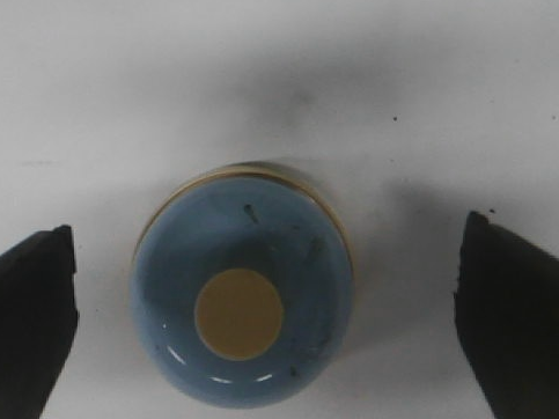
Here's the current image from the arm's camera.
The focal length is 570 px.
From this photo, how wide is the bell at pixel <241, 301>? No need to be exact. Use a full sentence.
In reality, the bell at pixel <241, 301> is 6 cm wide.
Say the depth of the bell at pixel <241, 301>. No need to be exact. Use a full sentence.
The bell at pixel <241, 301> has a depth from the camera of 13 cm.
